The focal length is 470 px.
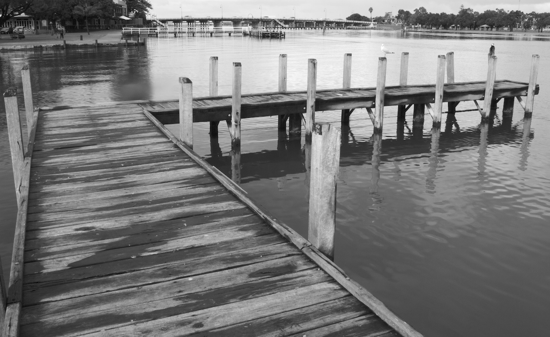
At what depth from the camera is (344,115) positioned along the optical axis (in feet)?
54.5

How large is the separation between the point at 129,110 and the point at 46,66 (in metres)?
27.4

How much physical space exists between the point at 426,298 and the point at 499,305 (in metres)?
0.90

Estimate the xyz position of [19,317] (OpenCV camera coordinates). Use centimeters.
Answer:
(-189, 110, 350)

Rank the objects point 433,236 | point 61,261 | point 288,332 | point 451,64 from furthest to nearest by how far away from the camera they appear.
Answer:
1. point 451,64
2. point 433,236
3. point 61,261
4. point 288,332

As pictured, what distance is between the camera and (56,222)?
5.29m

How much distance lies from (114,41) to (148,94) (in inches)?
1570

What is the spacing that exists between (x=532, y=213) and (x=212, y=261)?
23.1 feet

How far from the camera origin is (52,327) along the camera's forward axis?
3459mm

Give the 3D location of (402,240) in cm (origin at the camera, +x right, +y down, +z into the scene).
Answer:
(212, 120, 785)

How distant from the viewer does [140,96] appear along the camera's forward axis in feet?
78.0

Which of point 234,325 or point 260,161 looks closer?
point 234,325

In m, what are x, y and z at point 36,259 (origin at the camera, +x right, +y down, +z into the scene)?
(-2.23, 0.85, 4.43)

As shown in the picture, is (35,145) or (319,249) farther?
(35,145)

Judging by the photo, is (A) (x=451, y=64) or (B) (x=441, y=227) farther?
(A) (x=451, y=64)

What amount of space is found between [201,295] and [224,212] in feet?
5.99

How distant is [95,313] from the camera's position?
3646 millimetres

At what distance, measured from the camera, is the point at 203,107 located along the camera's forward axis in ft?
40.6

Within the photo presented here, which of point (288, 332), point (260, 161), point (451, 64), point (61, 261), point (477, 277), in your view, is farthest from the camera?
point (451, 64)

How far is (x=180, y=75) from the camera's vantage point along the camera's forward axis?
1273 inches

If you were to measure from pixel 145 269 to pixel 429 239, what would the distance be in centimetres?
519

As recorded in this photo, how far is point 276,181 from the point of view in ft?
36.4

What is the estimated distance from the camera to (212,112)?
497 inches
